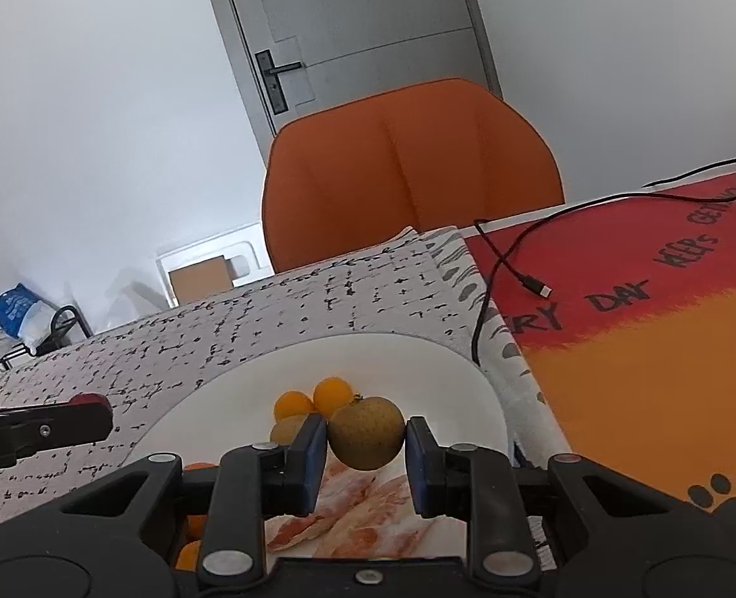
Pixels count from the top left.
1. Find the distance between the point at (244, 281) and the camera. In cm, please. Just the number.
178.6
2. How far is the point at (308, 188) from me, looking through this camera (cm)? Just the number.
71.8
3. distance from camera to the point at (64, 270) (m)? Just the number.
1.738
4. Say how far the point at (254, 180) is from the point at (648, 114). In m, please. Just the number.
1.306
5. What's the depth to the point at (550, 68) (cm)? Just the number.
112.3
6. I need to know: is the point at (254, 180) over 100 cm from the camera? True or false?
True.
